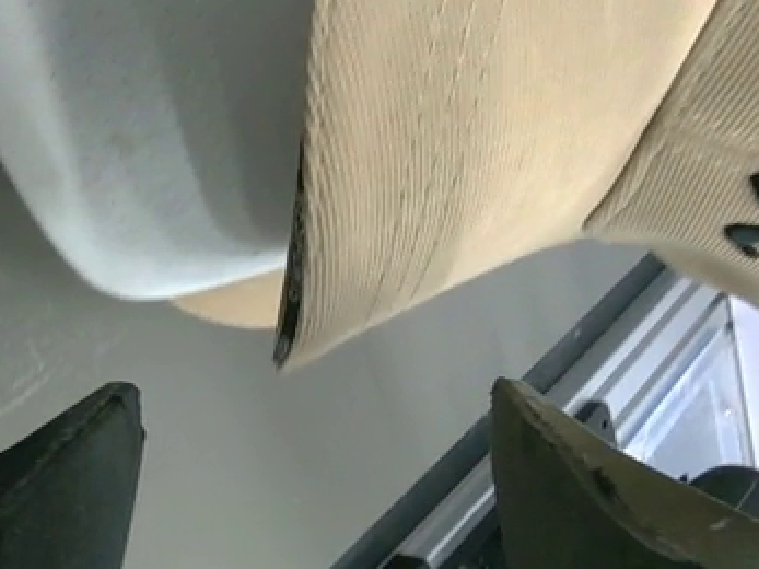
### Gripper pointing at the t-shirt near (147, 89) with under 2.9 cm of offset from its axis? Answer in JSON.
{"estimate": null}

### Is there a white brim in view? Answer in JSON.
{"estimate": true}

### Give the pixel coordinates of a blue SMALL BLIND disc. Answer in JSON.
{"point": null}

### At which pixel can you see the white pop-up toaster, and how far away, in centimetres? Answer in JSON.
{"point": null, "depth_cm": null}

